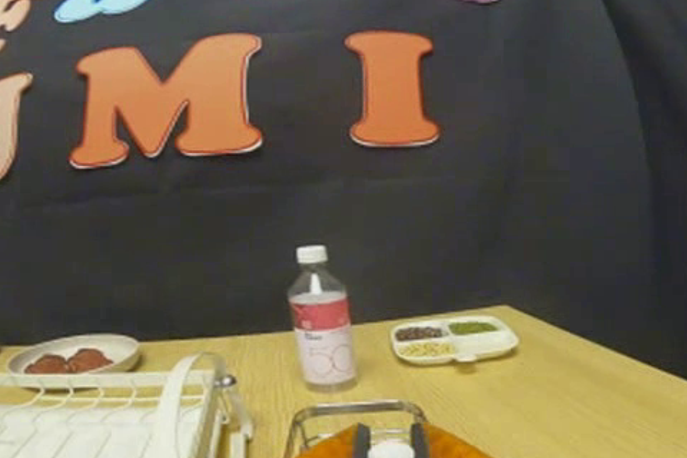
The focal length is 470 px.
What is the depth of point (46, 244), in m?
0.641
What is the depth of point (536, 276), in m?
0.803
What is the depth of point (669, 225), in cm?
78.4
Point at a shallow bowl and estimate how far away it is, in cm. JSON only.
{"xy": [73, 357], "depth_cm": 55.0}
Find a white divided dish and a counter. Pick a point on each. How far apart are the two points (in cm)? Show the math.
White divided dish: at (454, 338), depth ≈ 58.8 cm
Counter: at (664, 437), depth ≈ 30.1 cm
Offset across the image ≈ 14.1 cm
Depth offset = 58.8 − 30.1 = 28.7 cm
Total distance = √(offset across the image² + depth offset²) = √(14.1² + 28.7²) = 32.0 cm
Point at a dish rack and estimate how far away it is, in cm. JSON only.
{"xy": [20, 444], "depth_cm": 32.2}
